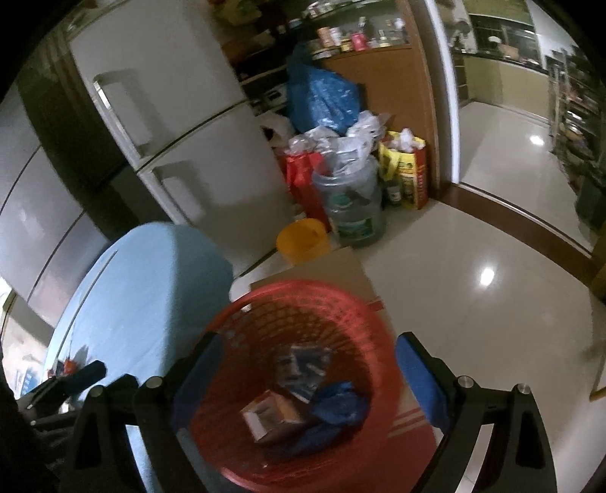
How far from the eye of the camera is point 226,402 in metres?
0.257

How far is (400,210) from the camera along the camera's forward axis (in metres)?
1.088

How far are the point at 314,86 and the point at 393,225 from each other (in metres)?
0.806

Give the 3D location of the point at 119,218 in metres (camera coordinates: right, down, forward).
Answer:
(-1.000, -0.257, 0.937)

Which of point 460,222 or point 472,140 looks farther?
point 472,140

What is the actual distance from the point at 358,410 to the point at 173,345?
0.751 feet

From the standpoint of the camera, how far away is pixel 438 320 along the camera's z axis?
706 mm

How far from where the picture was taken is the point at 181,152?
69.2cm

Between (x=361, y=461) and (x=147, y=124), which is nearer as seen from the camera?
(x=361, y=461)

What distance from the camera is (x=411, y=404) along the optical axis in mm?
241

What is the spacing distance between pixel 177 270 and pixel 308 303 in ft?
0.645

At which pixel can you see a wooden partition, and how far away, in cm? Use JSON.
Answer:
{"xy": [394, 91], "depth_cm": 77.1}

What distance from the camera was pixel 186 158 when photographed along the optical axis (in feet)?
2.353

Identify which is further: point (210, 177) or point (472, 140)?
point (472, 140)

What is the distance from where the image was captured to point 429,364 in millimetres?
79

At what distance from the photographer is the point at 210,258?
36.5 centimetres

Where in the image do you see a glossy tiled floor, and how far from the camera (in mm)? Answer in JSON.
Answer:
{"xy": [492, 266], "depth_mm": 735}

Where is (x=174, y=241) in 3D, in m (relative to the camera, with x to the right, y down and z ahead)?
(-0.239, -0.046, 0.375)

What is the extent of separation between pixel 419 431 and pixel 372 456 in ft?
0.421
